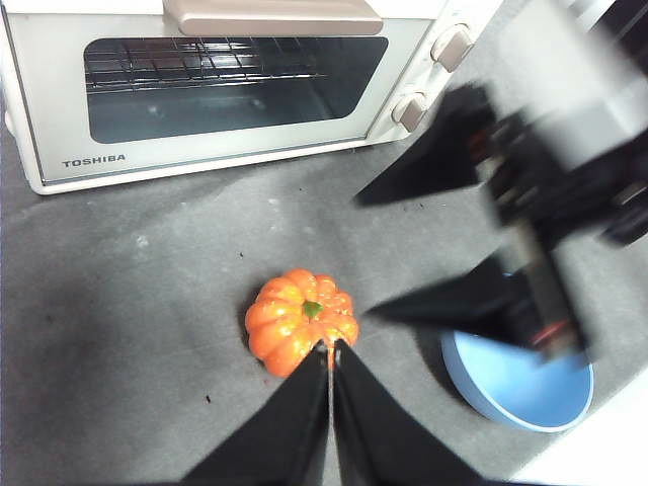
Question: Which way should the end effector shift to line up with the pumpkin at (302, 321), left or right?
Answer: Should be left.

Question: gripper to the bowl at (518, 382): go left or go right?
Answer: That's right.

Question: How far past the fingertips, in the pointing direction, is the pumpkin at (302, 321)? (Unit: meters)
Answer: Approximately 0.189 meters.

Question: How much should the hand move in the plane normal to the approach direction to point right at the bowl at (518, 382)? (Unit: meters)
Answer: The alignment correction needed for the bowl at (518, 382) in the tool frame is 0.169 meters to the right and 0.194 meters down.

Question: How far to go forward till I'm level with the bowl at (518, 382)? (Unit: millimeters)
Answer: Roughly 244 millimeters ahead of the tips.

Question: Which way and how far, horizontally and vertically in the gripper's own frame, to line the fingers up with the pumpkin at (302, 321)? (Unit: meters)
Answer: You'd move 0.023 meters to the left and 0.100 meters down.

